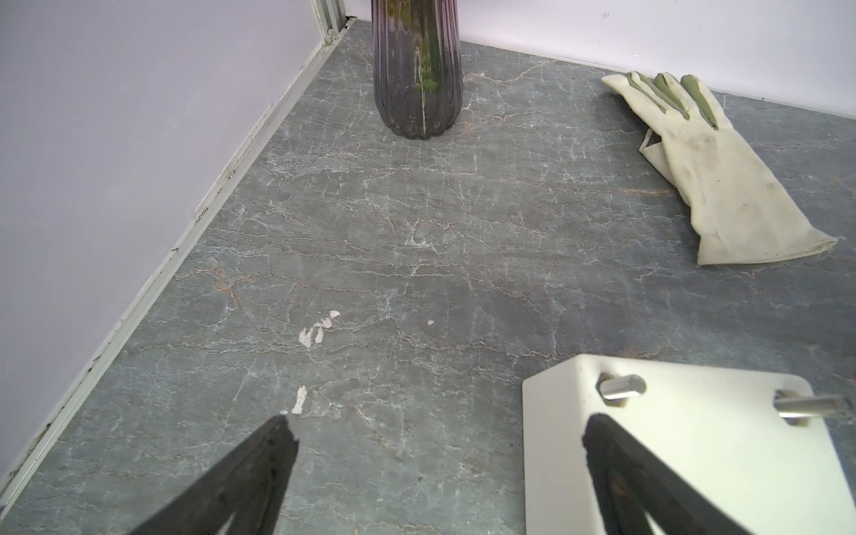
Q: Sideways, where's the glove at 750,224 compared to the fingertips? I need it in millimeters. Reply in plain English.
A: Seen from the wrist camera, the glove at 750,224 is offset from the fingertips by 317 mm to the right.
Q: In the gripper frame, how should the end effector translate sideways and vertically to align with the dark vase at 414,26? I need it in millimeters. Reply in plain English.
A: The alignment correction needed for the dark vase at 414,26 in the end effector's frame is 15 mm to the left and 145 mm up.
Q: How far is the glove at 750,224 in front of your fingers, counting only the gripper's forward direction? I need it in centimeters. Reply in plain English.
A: Along the tool axis, the glove at 750,224 sits beyond the tool tip by 22.0 cm.
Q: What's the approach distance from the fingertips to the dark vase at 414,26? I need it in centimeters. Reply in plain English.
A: Along the gripper's pointing direction, the dark vase at 414,26 lies ahead of the fingertips by 27.6 cm.
